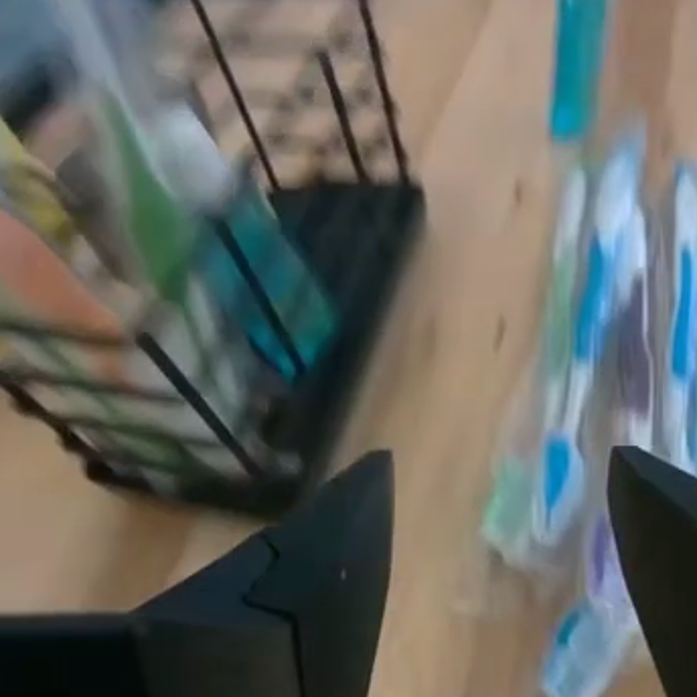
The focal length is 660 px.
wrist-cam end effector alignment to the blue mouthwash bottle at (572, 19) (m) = right 0.040, then up 0.090
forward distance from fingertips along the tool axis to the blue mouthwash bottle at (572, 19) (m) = 0.202
